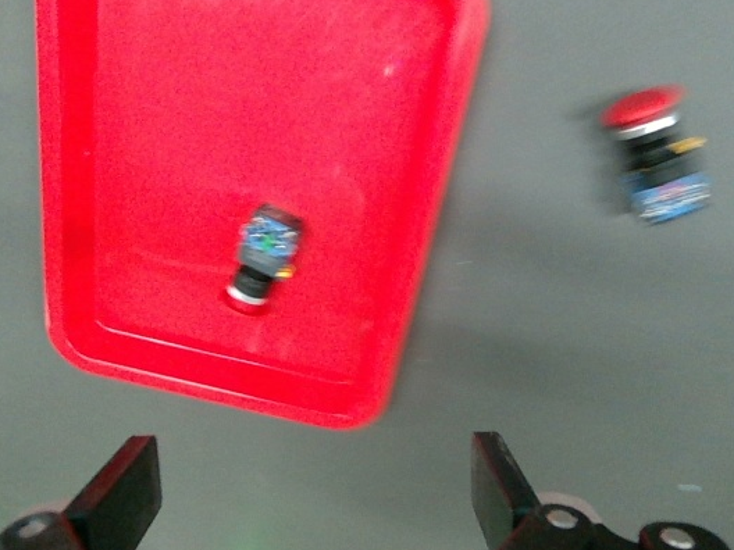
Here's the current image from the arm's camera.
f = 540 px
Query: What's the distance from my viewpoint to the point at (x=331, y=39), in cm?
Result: 33.4 cm
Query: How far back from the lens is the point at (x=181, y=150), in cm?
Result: 36.9 cm
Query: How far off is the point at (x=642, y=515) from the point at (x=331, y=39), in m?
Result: 0.453 m
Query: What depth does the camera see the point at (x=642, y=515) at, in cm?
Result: 46.2 cm
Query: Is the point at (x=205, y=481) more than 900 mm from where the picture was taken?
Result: No
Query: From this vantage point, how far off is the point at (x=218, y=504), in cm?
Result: 49.6 cm
